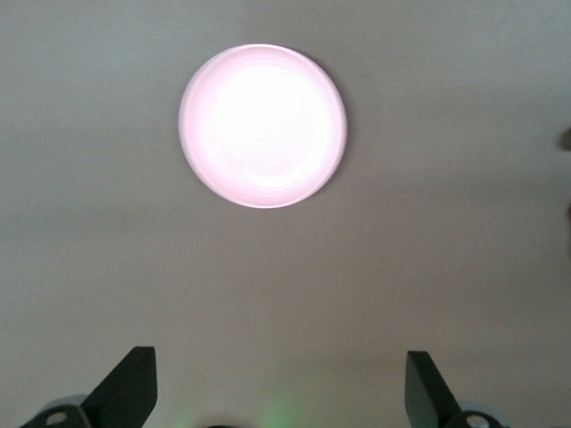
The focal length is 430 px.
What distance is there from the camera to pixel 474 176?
53.4 cm

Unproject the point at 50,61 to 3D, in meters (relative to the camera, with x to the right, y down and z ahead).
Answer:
(-0.293, -0.191, 0.544)

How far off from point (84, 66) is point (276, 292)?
0.391m

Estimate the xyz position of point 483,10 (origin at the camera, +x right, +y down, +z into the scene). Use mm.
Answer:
(226, -233, 470)

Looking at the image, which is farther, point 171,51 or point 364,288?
point 364,288

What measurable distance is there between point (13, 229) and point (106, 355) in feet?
0.780

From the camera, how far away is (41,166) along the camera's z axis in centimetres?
59.3

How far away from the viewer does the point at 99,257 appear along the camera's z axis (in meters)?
0.630

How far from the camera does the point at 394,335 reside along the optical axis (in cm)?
62.2

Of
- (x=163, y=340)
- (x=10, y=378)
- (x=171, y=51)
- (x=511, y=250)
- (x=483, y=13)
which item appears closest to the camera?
(x=483, y=13)

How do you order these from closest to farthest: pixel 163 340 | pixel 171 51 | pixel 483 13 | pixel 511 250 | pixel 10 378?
pixel 483 13, pixel 171 51, pixel 511 250, pixel 163 340, pixel 10 378

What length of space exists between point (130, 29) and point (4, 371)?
1.948 ft

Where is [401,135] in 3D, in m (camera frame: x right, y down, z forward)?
(0.146, -0.099, 0.527)

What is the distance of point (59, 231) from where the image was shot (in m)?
0.623

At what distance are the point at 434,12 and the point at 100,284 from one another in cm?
58.4

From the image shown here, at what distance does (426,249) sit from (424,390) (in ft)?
1.559

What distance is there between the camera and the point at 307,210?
57.2 centimetres

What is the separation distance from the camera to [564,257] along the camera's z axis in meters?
0.557

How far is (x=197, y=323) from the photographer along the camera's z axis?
0.651 m

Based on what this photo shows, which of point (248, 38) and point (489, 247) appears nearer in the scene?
point (248, 38)

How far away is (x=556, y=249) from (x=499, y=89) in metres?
0.234

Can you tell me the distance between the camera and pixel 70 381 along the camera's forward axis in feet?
2.347

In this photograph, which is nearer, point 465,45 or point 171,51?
point 465,45
